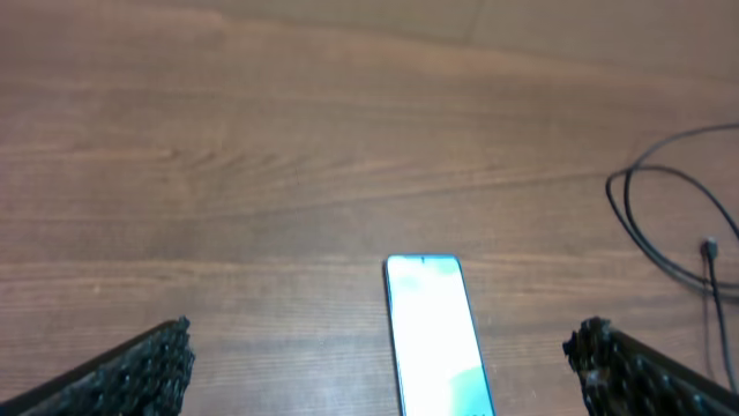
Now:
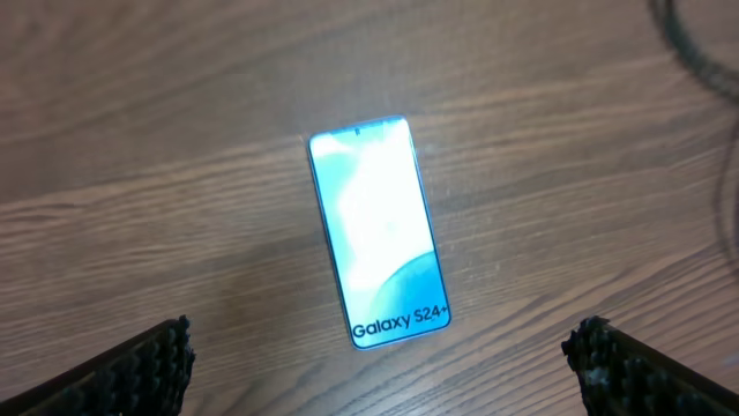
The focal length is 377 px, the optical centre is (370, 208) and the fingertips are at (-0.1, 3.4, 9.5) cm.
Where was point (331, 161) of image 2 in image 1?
[403, 278]
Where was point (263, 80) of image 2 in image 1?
[357, 215]
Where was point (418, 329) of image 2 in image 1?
out of view
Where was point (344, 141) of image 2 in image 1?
[413, 265]
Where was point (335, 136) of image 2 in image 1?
[407, 259]
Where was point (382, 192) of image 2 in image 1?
[440, 309]
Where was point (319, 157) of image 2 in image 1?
[393, 274]
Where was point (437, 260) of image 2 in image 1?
[485, 379]
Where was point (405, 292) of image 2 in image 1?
[459, 400]
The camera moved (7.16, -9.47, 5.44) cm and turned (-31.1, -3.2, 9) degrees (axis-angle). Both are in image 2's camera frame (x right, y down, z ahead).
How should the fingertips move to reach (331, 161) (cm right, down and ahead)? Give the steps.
In image 1: (403, 278)
Lens distortion: small
Without the rotation = (403, 278) rotated by (31.1, 3.2, -9) degrees = (421, 59)
Shift in y = 59 - 161 = -102 px
Pixels from centre = 59 - 208 = -149 px
Depth = (focal length * move down - pixels from centre * move ahead) / shift = (377 * (-9.47) - (-149) * 5.44) / (-102) = (-3570.19 - (-810.56)) / (-102) = -2759.63 / (-102) = 27.1 cm
Right of the camera = (x - centre x) * depth / focal length = (331 - 370) * 27.1 / 377 = -2.8 cm
Down from the camera = (y - centre y) * depth / focal length = (161 - 208) * 27.1 / 377 = -3.4 cm
Offset = (right, down, depth) - fingertips = (-2.8, -3.4, 27.1) - (-0.1, 3.4, 9.5) = (-2.7, -6.8, 17.6) cm
Between the fingers? no
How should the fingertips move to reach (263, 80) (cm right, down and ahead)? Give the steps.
In image 1: (357, 215)
Lens distortion: small
Without the rotation = (357, 215) rotated by (31.1, 3.2, -9) degrees = (361, -8)
Shift in x = 361 - 263 = 98 px
Pixels from centre = 361 - 370 = -9 px
Depth = (focal length * move right - pixels from centre * move ahead) / shift = (377 * 7.16 - (-9) * 5.44) / 98 = (2699.32 - (-48.96)) / 98 = 2748.28 / 98 = 28.0 cm
Right of the camera = (x - centre x) * depth / focal length = (263 - 370) * 28.0 / 377 = -7.9 cm
Down from the camera = (y - centre y) * depth / focal length = (80 - 208) * 28.0 / 377 = -9.5 cm
Offset = (right, down, depth) - fingertips = (-7.9, -9.5, 28.0) - (-0.1, 3.4, 9.5) = (-7.8, -12.9, 18.5) cm
Between the fingers? no
